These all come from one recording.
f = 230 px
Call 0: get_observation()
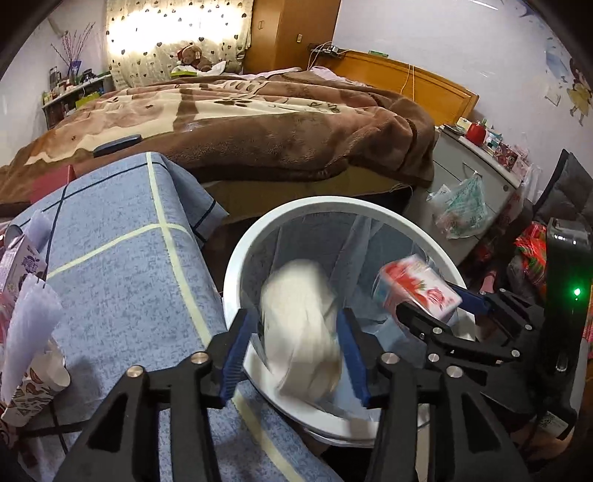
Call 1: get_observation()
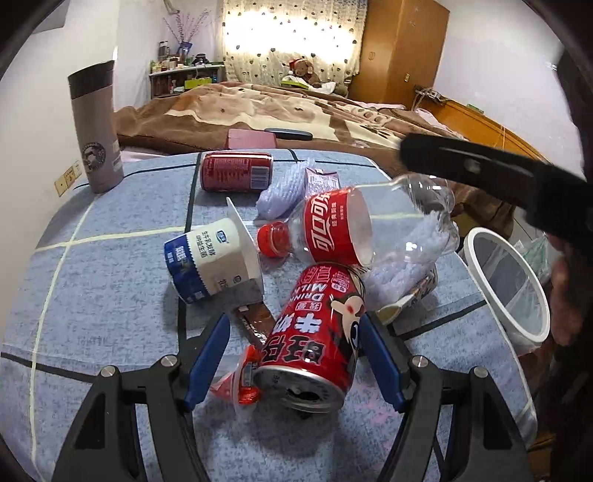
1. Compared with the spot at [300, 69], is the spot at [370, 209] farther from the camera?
no
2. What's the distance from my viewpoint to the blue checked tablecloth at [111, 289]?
roughly 0.151 meters
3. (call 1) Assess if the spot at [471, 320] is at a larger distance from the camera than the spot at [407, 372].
yes
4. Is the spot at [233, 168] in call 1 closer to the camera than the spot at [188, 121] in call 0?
yes
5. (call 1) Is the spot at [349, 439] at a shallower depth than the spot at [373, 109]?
yes
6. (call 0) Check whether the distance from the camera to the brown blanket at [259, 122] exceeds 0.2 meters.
yes
